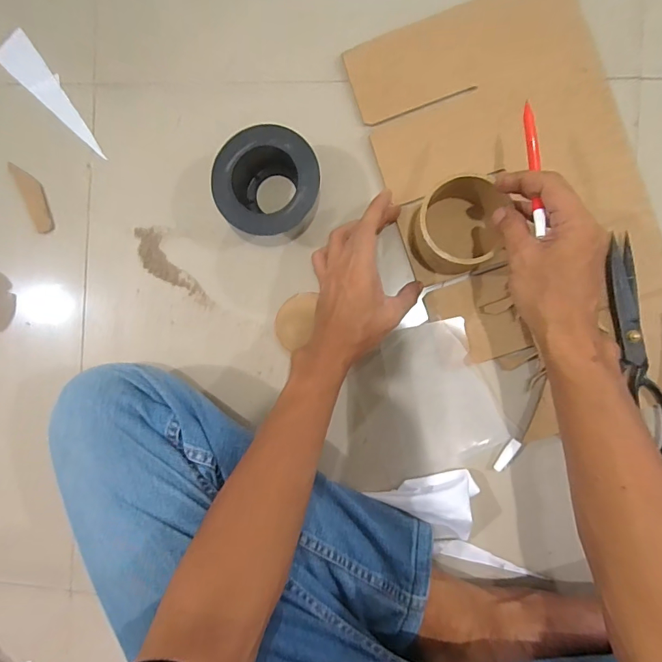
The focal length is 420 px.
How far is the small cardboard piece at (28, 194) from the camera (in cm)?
49.6
